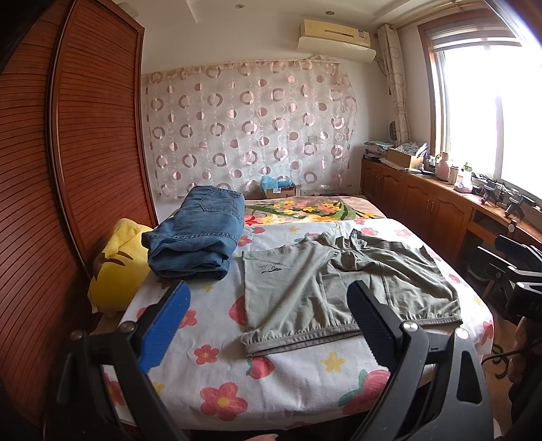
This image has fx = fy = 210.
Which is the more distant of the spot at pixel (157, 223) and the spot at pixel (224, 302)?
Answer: the spot at pixel (157, 223)
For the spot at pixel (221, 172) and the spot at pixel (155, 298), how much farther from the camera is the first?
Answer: about 1.79 metres
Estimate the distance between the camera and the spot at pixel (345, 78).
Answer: about 1.77 metres
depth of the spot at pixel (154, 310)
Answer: about 0.08 metres
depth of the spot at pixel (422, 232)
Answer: about 1.37 metres
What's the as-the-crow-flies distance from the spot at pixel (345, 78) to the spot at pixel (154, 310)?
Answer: about 2.55 metres
